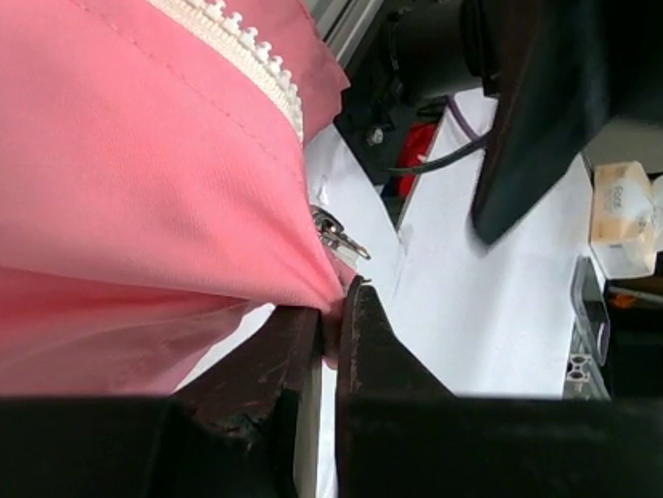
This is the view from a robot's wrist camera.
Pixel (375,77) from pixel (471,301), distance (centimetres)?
22.4
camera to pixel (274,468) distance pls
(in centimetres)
6.6
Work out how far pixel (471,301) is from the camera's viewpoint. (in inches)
21.3
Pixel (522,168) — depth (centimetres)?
18.5
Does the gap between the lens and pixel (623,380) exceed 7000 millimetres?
No.
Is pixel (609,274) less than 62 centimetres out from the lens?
No.
